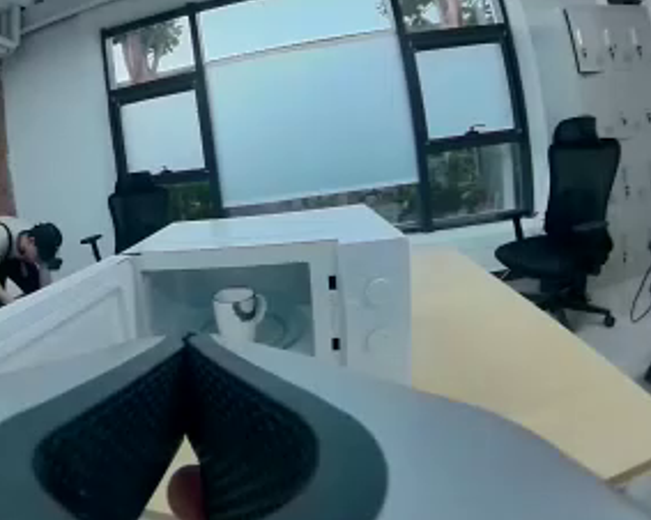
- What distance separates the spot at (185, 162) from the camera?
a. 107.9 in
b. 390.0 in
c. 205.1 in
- a
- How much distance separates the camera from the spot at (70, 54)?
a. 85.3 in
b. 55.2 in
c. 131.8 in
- a
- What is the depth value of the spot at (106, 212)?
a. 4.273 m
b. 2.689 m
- b
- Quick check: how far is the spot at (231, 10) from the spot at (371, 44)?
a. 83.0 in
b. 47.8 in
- b
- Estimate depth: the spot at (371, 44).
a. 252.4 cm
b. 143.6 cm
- a
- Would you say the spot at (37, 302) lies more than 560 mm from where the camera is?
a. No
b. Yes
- a
